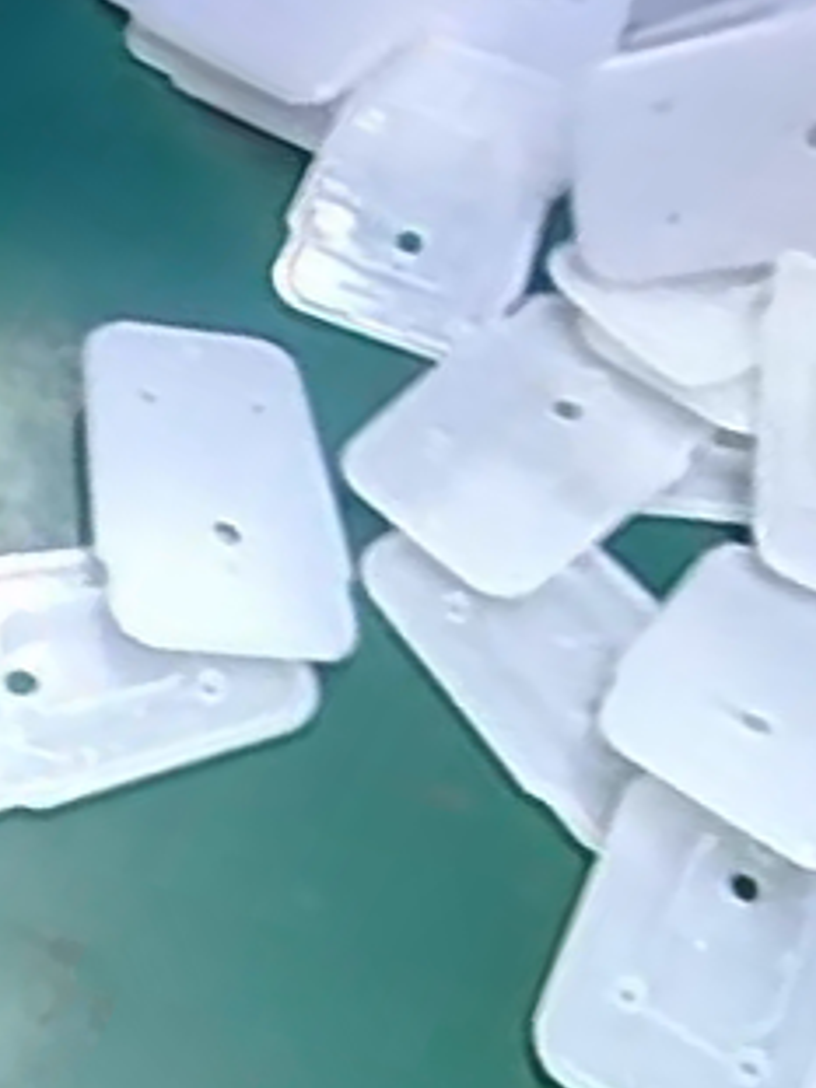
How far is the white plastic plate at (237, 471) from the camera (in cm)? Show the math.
Edges: (219, 333), (219, 656)
Real size: about 5.6 cm
Size in pixels = 656 - 333 = 323 px
Focal length: about 2050 px
Depth = focal length * real size / size in pixels = 2050 * 5.6 / 323 = 35.5 cm
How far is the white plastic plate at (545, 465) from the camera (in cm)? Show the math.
Edges: (421, 550), (618, 370)
Real size: about 4.8 cm
Size in pixels = sqrt((618 - 421)^2 + (550 - 370)^2) = 267 px
Depth = focal length * real size / size in pixels = 2050 * 4.8 / 267 = 36.9 cm
